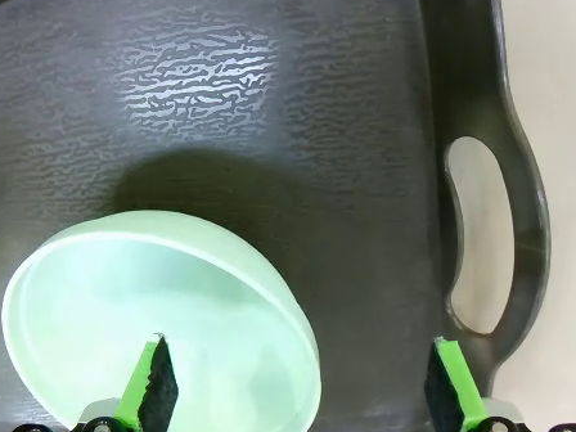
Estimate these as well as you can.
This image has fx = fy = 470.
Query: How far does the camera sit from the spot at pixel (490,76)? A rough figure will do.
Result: around 13 cm
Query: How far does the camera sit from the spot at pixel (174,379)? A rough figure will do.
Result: around 13 cm
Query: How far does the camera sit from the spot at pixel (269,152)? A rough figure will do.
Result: around 17 cm
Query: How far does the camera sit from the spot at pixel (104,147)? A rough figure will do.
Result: around 17 cm
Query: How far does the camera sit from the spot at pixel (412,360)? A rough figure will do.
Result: around 21 cm
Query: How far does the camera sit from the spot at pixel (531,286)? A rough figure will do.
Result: around 15 cm
